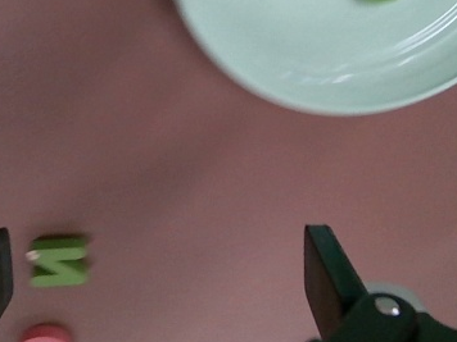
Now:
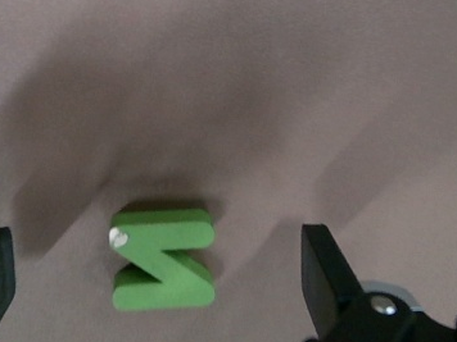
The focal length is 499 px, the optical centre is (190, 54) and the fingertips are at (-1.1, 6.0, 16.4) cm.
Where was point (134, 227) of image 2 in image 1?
[42, 250]
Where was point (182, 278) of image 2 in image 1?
[68, 272]
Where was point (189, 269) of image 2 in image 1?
[72, 268]
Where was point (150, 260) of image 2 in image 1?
[51, 265]
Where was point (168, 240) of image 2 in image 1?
[60, 256]
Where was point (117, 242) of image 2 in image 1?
[33, 257]
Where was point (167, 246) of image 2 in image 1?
[60, 259]
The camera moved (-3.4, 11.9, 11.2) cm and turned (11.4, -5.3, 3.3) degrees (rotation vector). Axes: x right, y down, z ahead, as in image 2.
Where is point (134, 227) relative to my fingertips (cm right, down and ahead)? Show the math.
Match in image 1: (42, 250)
Lens distortion: small
Without the rotation = (42, 250) rotated by (-11.4, 5.3, -3.3) degrees = (93, 378)
Shift in y = 378 - 227 = 151 px
Pixels from centre = 378 - 54 = 324 px
Depth = (focal length × move down - pixels from centre × move ahead) / shift = (499 × 11.9 - 324 × 11.2) / 151 = (5938.1 - 3628.8) / 151 = 2309.3 / 151 = 15.3 cm
Right of the camera = (x - centre x) × depth / focal length = (134 - 190) × 15.3 / 499 = -1.7 cm
Down from the camera = (y - centre y) × depth / focal length = (227 - 54) × 15.3 / 499 = 5.3 cm
Offset = (right, down, depth) - fingertips = (-1.7, 5.3, 15.3) - (-1.1, 6.0, 16.4) = (-0.6, -0.7, -1.1) cm
Between the fingers? yes
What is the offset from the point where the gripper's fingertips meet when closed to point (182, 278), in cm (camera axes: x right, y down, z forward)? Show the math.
Match in image 1: (68, 272)
Lens distortion: small
Without the rotation = (68, 272) rotated by (-11.4, 5.3, -3.3) degrees = (122, 404)
Shift in y = 404 - 278 = 126 px
Pixels from centre = 404 - 54 = 350 px
Depth = (focal length × move down - pixels from centre × move ahead) / shift = (499 × 11.9 - 350 × 11.2) / 126 = (5938.1 - 3920) / 126 = 2018.1 / 126 = 16.0 cm
Right of the camera = (x - centre x) × depth / focal length = (182 - 190) × 16.0 / 499 = -0.3 cm
Down from the camera = (y - centre y) × depth / focal length = (278 - 54) × 16.0 / 499 = 7.2 cm
Offset = (right, down, depth) - fingertips = (-0.3, 7.2, 16.0) - (-1.1, 6.0, 16.4) = (0.8, 1.2, -0.4) cm
Between the fingers? maybe
